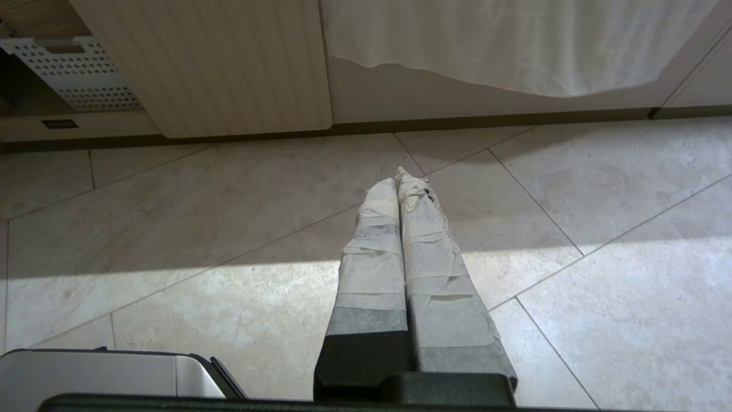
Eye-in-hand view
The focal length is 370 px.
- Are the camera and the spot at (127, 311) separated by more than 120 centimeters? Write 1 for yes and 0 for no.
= 0
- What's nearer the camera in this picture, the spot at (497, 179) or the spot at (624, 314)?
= spot at (624, 314)
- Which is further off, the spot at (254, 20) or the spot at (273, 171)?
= spot at (273, 171)
